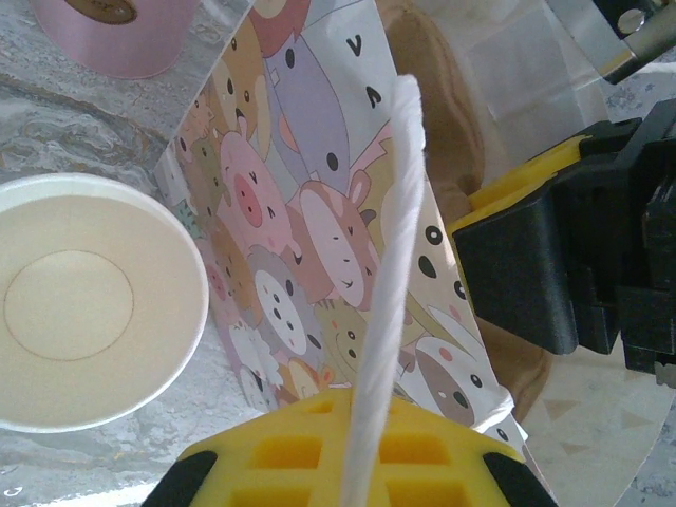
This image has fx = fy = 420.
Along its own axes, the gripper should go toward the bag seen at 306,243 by 1.6 centimetres to the left and 0.7 centimetres up.
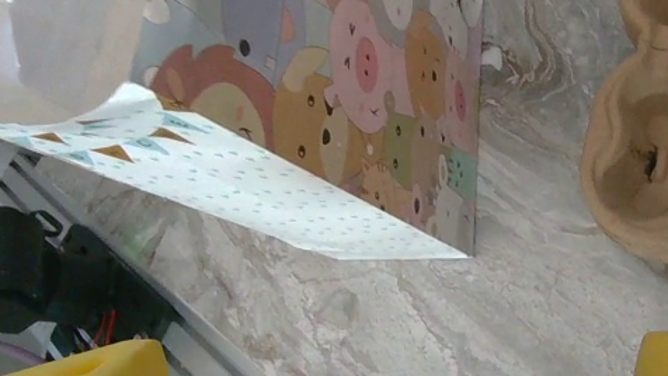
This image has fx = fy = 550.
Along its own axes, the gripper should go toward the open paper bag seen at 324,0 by 3.1 centimetres to the left and 3.2 centimetres up.
